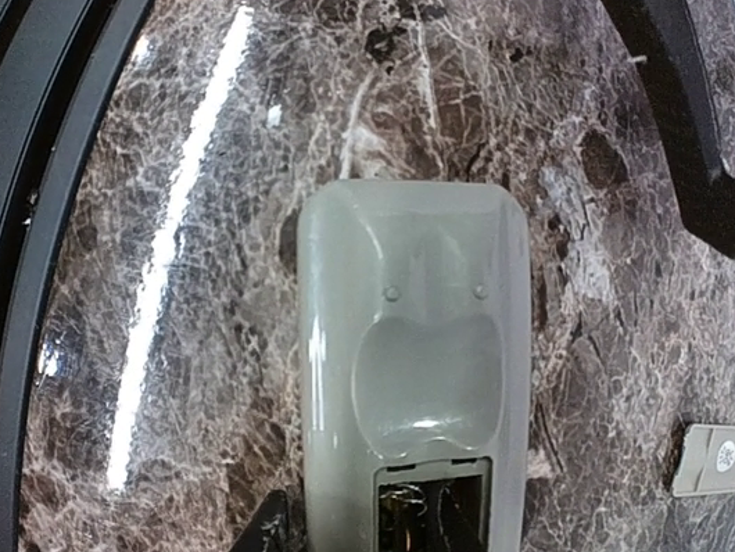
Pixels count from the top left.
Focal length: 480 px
Depth of the spot at (49,233) from the viewer? Use cm. Number only.
9.5
I'd like to know how much farther the spot at (590,493) is than the spot at (416,205) from where the camera is. Use cm. Number only.
2.7
Find the distance between the spot at (659,229) and the camera. Use cm. Number only.
12.1
